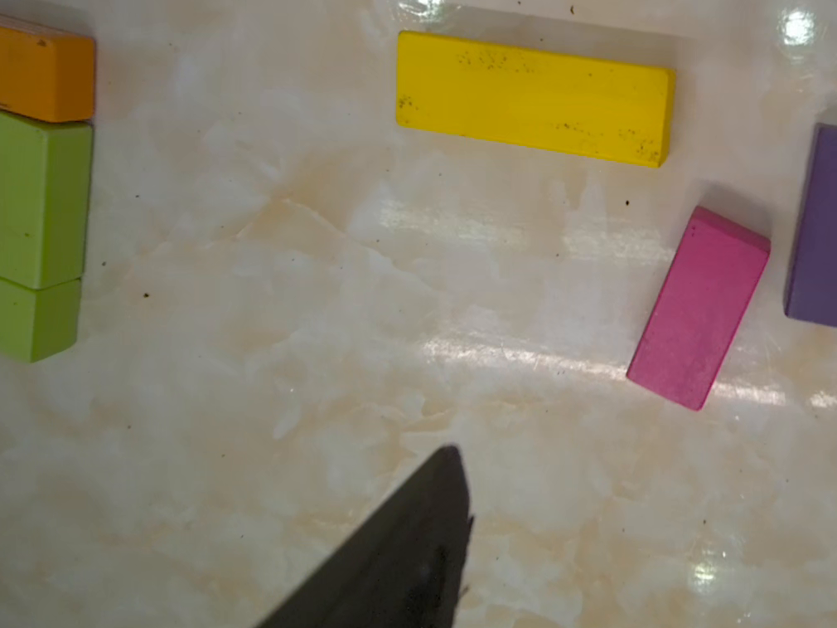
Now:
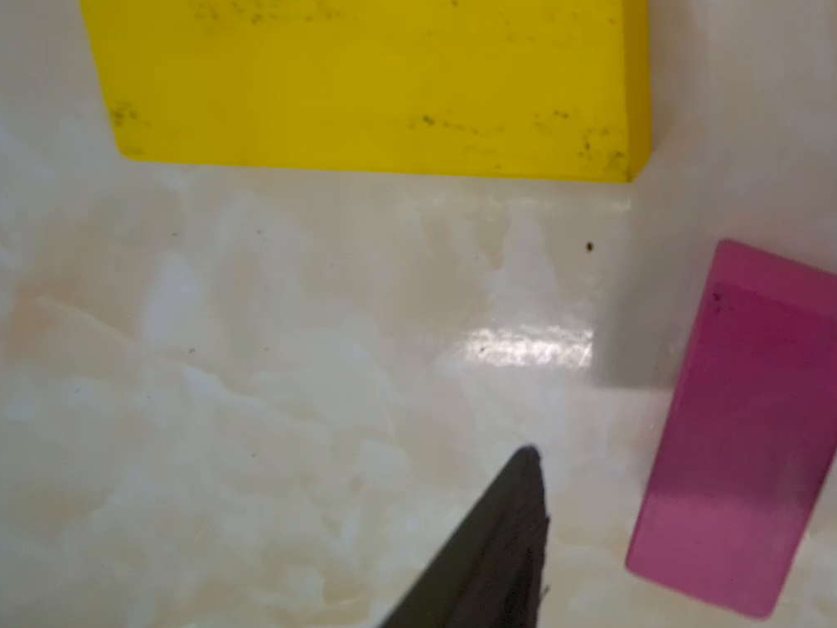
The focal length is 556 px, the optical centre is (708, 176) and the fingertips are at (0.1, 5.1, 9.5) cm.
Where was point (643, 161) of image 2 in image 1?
[664, 158]
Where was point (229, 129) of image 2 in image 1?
[461, 117]
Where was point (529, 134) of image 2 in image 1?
[614, 138]
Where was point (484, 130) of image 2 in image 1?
[593, 134]
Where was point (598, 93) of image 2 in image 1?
[650, 124]
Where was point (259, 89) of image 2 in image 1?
[483, 100]
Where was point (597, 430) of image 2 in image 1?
[615, 307]
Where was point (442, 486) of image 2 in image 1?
[517, 338]
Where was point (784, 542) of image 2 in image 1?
[713, 363]
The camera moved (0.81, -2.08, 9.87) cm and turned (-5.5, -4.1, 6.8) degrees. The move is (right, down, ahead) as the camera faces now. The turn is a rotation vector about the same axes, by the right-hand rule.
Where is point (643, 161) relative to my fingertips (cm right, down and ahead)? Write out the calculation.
Match in image 1: (664, 158)
Lens distortion: small
Without the rotation = (664, 158) rotated by (5.5, 4.1, -6.8) degrees = (699, 108)
Disparity in x = 699 - 643 = 56 px
Pixels from centre = 699 - 708 = -9 px
Depth = (focal length * move right - pixels from centre * move ahead) / disparity = (556 * 0.81 - (-9) * 9.87) / 56 = (450.36 - (-88.83)) / 56 = 539.19 / 56 = 9.6 cm
Right of the camera = (x - centre x) * depth / focal length = (643 - 708) * 9.6 / 556 = -1.1 cm
Down from the camera = (y - centre y) * depth / focal length = (161 - 176) * 9.6 / 556 = -0.3 cm
Offset = (right, down, depth) - fingertips = (-1.1, -0.3, 9.6) - (0.1, 5.1, 9.5) = (-1.2, -5.4, 0.1) cm
Would closing now pinch that exact spot? no
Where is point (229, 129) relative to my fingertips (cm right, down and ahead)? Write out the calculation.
Match in image 1: (461, 117)
Lens distortion: small
Without the rotation = (461, 117) rotated by (5.5, 4.1, -6.8) degrees = (496, 92)
Disparity in x = 496 - 229 = 267 px
Pixels from centre = 496 - 708 = -212 px
Depth = (focal length * move right - pixels from centre * move ahead) / disparity = (556 * 0.81 - (-212) * 9.87) / 267 = (450.36 - (-2092.44)) / 267 = 2542.8 / 267 = 9.5 cm
Right of the camera = (x - centre x) * depth / focal length = (229 - 708) * 9.5 / 556 = -8.2 cm
Down from the camera = (y - centre y) * depth / focal length = (129 - 176) * 9.5 / 556 = -0.8 cm
Offset = (right, down, depth) - fingertips = (-8.2, -0.8, 9.5) - (0.1, 5.1, 9.5) = (-8.3, -5.9, 0.0) cm
Would closing now pinch that exact spot? no
